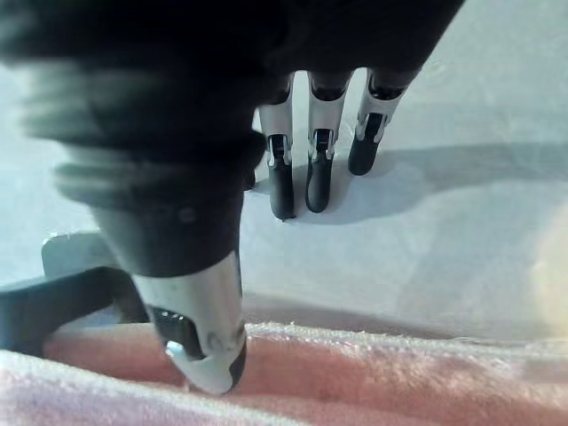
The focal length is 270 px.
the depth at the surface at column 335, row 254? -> approx. 153 millimeters
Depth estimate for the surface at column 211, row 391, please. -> approx. 81 millimeters
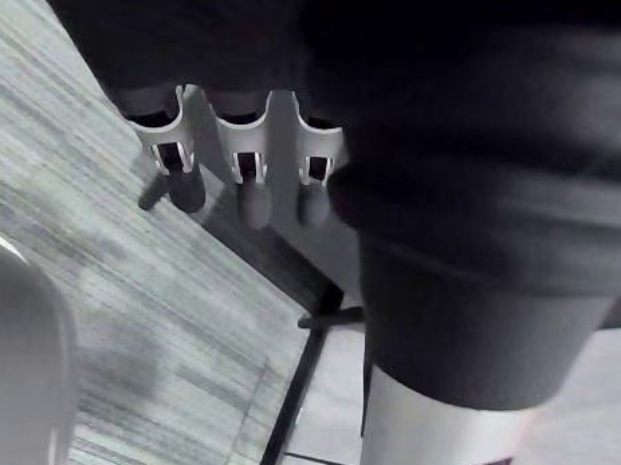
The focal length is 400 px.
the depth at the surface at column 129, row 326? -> approx. 649 millimeters
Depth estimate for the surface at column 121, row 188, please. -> approx. 697 millimeters
